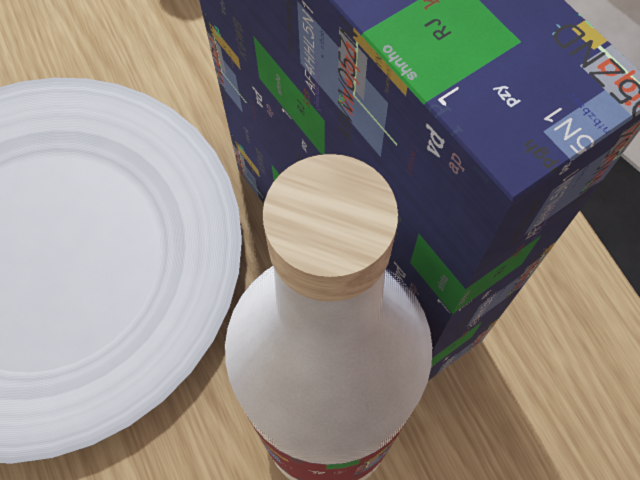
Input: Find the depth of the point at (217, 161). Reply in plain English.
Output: The point at (217, 161) appears at a camera distance of 48.9 cm.
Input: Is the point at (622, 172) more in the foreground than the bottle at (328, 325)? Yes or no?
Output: No
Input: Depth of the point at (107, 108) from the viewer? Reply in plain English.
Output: In this image, the depth of the point at (107, 108) is roughly 51.1 cm.
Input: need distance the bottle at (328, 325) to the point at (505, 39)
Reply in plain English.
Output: The distance from the bottle at (328, 325) to the point at (505, 39) is 10.2 cm.
